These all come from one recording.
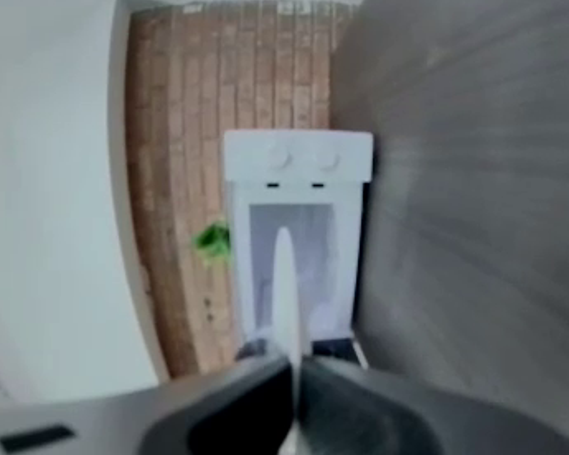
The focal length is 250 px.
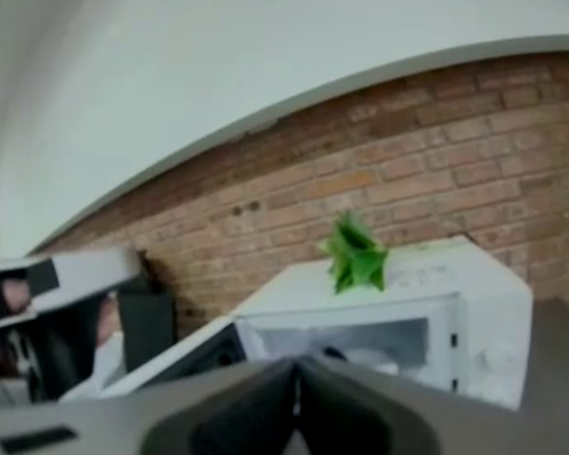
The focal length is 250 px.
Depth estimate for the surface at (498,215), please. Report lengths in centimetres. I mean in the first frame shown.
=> approx. 15.9cm
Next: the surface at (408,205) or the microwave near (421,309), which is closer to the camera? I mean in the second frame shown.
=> the microwave near (421,309)
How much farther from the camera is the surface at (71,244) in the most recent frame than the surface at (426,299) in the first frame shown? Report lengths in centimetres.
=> 116.8cm
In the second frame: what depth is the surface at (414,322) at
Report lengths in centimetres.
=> approx. 50.9cm
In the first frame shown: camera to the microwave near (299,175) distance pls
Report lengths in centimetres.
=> approx. 39.6cm
